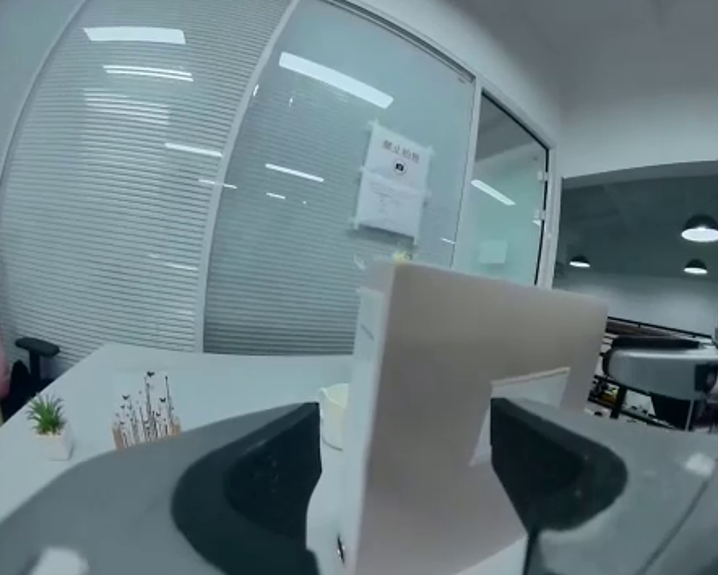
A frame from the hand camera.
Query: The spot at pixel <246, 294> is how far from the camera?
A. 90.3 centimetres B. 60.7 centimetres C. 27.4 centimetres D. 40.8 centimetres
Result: A
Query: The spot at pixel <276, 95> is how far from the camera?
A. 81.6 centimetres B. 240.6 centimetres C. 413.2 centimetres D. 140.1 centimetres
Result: A
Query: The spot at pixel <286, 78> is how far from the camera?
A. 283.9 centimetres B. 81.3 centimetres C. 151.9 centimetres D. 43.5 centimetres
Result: B
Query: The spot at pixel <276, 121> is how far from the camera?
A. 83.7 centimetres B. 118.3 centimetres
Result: A
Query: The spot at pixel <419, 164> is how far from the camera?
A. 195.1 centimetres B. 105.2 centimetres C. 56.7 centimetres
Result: B
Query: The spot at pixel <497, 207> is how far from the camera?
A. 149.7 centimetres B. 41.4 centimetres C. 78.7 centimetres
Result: A
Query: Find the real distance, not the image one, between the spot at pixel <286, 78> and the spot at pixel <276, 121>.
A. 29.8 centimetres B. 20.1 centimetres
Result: B
